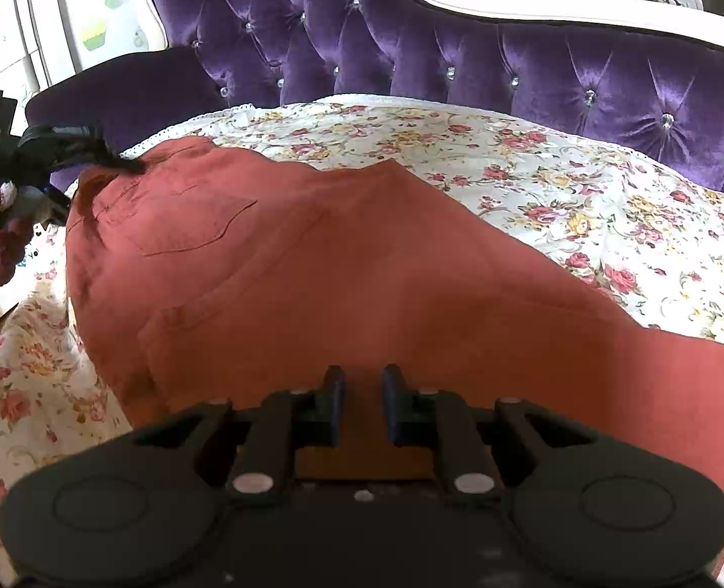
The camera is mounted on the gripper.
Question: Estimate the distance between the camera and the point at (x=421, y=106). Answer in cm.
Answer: 43.6 cm

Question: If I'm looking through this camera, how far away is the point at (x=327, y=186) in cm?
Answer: 24.9 cm

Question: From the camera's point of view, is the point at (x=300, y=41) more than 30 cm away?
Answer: yes

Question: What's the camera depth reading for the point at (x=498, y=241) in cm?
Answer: 18.3 cm

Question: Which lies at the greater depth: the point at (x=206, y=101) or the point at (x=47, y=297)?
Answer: the point at (x=206, y=101)

